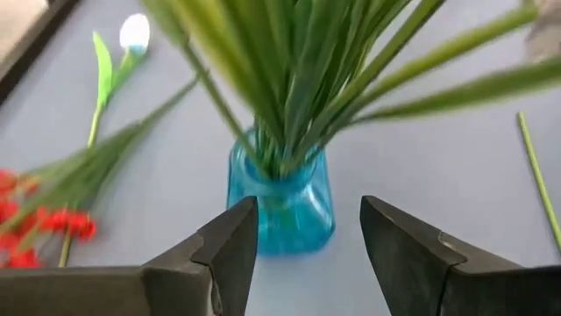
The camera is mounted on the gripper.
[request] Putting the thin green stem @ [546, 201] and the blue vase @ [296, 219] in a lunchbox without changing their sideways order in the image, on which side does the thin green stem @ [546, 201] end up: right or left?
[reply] right
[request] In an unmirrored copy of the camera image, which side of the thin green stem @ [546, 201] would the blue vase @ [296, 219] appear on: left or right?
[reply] left
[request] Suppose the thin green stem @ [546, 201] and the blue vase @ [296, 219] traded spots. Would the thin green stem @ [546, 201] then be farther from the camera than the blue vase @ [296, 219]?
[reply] no
